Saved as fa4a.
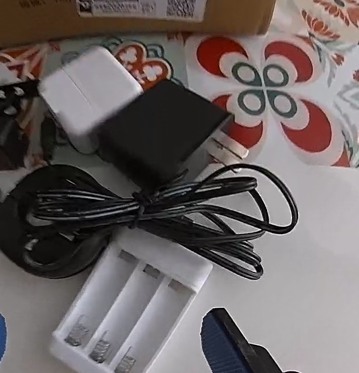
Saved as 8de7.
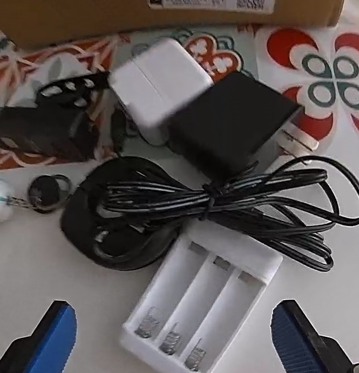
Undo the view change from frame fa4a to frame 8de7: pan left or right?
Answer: right
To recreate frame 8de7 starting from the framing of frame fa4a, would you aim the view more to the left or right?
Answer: left
